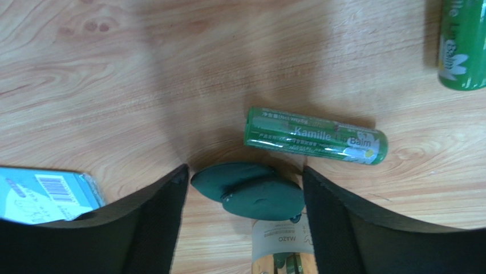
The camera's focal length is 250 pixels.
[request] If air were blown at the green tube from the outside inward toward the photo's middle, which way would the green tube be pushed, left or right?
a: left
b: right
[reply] a
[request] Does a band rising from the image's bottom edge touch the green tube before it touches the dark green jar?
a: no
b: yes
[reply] a
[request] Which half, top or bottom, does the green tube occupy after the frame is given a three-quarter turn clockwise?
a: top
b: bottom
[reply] a
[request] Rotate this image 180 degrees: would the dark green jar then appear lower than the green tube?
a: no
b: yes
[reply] a
